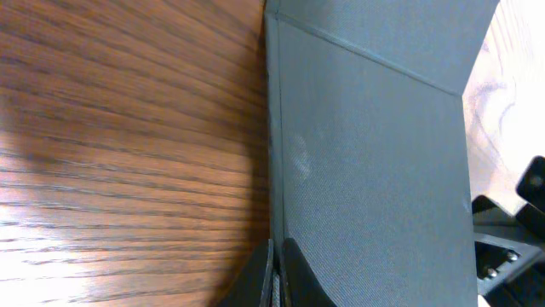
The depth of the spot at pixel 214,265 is 137 mm.
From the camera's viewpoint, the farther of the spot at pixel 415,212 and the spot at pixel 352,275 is the spot at pixel 415,212.
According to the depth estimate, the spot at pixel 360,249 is 158 mm from the camera.
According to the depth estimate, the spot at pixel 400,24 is 163 mm from the camera.
